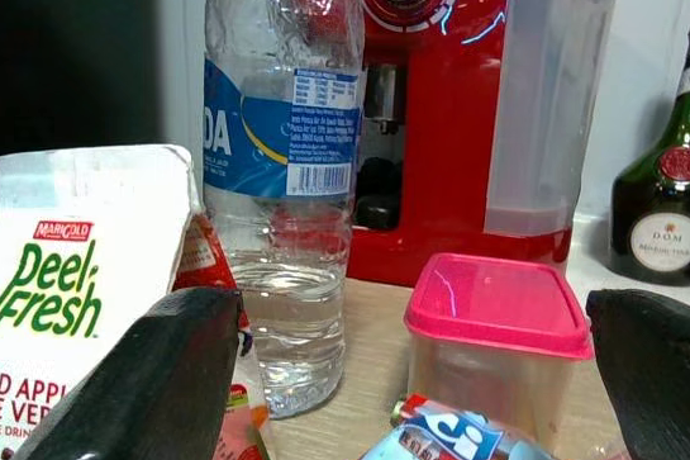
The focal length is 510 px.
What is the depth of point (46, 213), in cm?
13.6
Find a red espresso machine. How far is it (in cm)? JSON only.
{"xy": [438, 10], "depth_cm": 35.7}
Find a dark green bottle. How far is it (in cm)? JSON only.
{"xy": [675, 195], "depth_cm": 43.8}
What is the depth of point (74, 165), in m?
0.133
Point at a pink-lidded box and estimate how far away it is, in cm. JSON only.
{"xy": [498, 327], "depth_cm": 17.0}
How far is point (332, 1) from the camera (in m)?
0.178
